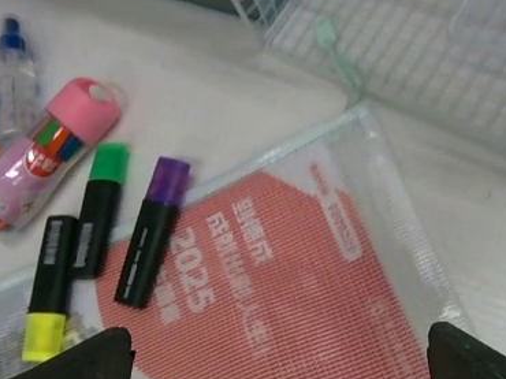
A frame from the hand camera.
<question>As the camera sees it, are both 'the gripper isn't left of the bottle near (x=14, y=74)' and 'the bottle near (x=14, y=74) isn't right of the gripper' true?</question>
<answer>yes</answer>
<question>Would it be wrong to say the gripper is to the right of the bottle near (x=14, y=74) in the wrist camera image?</question>
<answer>no</answer>
